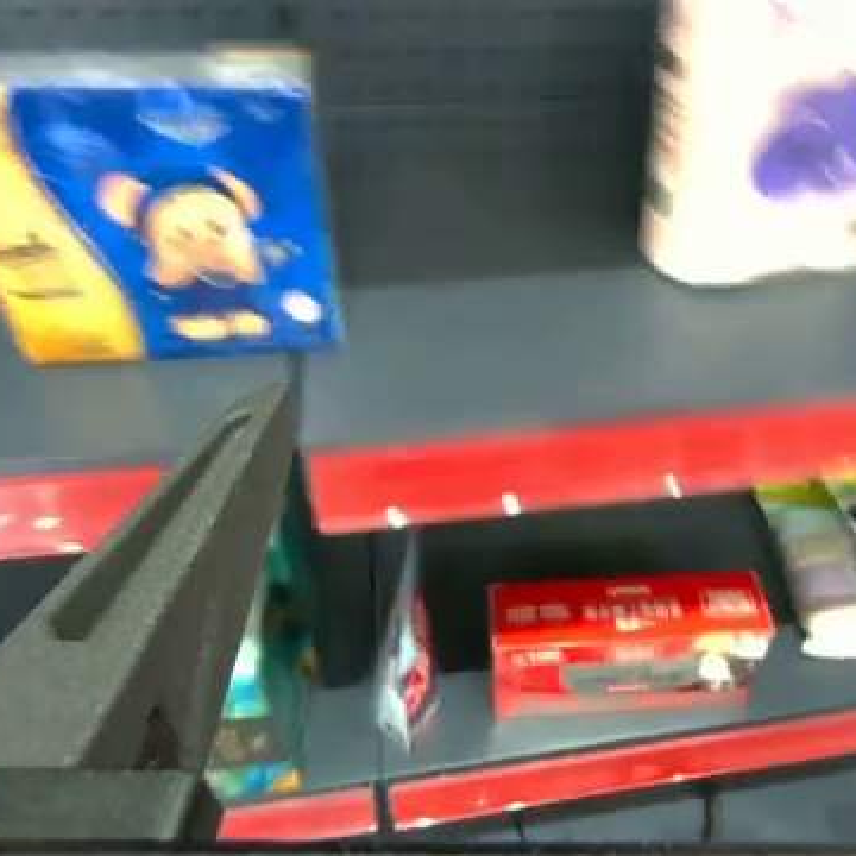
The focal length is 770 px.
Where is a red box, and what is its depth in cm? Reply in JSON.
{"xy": [631, 643], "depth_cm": 65.6}
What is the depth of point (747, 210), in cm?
46.7
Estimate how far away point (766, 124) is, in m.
0.432
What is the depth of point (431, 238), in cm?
54.5
